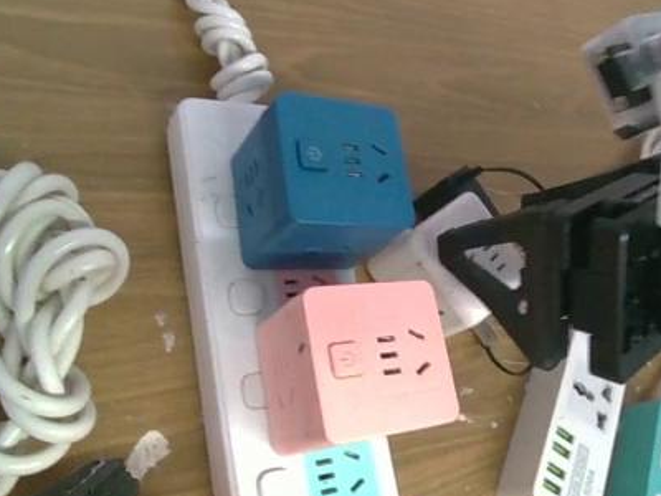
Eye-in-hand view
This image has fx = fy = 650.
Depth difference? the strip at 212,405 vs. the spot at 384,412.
0.042m
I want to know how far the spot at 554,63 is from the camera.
0.521m
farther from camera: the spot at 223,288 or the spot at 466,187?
the spot at 466,187
